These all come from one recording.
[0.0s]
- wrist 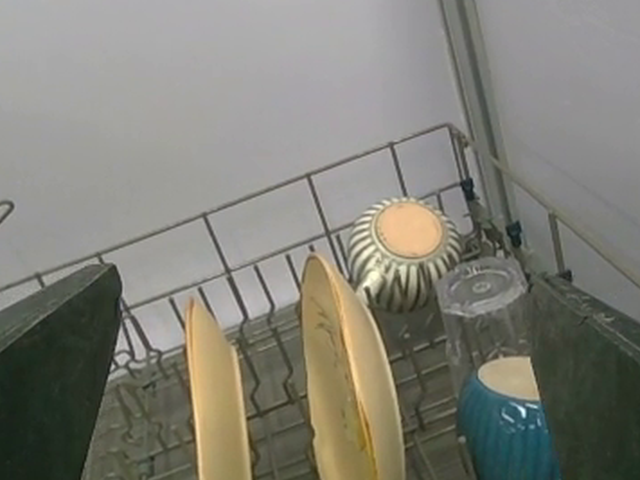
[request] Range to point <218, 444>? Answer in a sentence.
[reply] The camera is 35.8 cm from point <218, 444>.
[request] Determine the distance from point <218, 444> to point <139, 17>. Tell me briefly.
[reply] roughly 47.4 cm
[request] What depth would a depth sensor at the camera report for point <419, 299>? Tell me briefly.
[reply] Around 60.6 cm.
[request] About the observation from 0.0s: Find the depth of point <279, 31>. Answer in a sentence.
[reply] I'd estimate 71.4 cm.
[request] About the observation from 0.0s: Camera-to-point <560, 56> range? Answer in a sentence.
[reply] I'd say 57.8 cm.
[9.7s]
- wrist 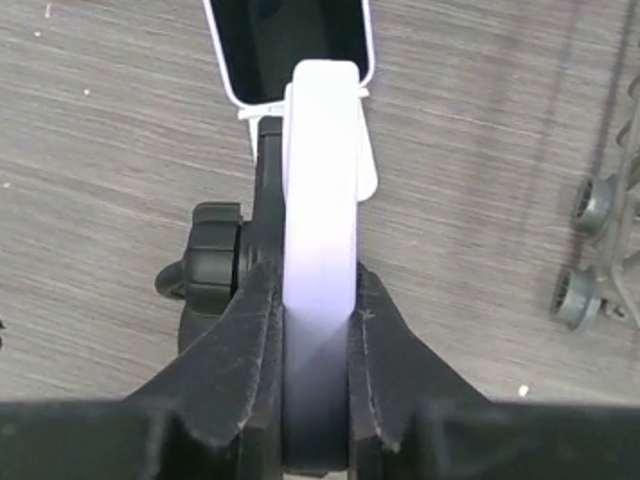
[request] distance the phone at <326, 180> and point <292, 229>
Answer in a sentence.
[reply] That's roughly 1.0 cm.
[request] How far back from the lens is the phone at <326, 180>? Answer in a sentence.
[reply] It's roughly 11.7 cm from the lens.
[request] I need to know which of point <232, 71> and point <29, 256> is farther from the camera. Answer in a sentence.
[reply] That's point <29, 256>.
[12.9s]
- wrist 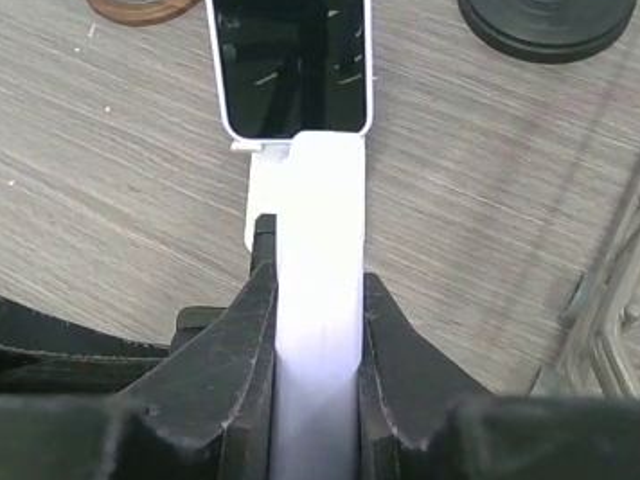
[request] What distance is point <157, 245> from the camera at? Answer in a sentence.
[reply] It's about 40.2 cm away.
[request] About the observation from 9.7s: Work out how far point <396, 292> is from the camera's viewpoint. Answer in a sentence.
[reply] It's roughly 38.3 cm from the lens.
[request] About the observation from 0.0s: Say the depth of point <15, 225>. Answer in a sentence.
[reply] Point <15, 225> sits about 74.4 cm away.
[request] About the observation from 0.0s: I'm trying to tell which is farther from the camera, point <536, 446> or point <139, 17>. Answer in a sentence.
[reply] Point <139, 17> is further away.
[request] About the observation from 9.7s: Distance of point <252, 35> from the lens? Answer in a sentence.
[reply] Point <252, 35> sits about 33.0 cm away.
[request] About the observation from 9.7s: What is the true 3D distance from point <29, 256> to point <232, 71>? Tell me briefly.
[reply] Around 16.5 cm, point to point.
